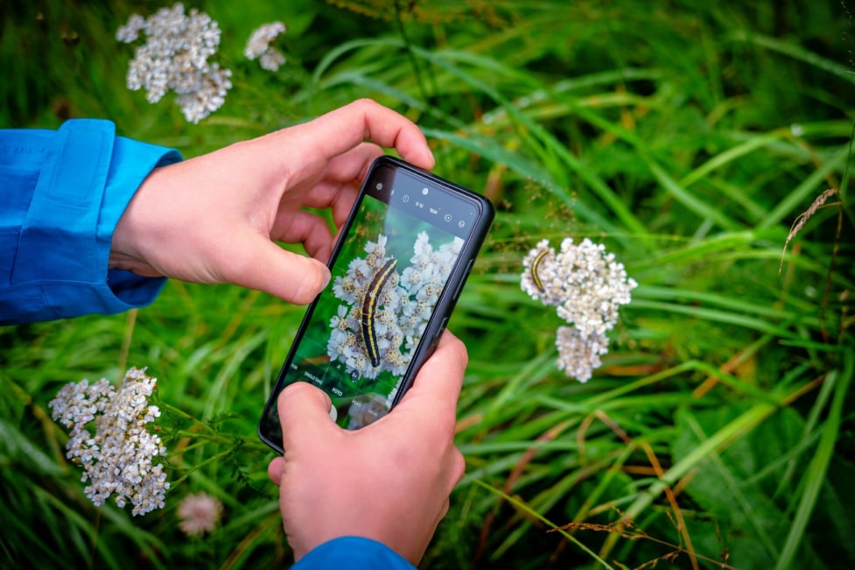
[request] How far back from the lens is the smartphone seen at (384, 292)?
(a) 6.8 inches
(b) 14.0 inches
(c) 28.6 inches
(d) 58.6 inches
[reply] b
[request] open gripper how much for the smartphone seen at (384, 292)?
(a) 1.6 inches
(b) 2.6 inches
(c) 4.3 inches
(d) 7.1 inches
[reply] b
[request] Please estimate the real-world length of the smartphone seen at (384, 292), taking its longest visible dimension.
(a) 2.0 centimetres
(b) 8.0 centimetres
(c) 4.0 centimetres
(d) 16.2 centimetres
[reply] d
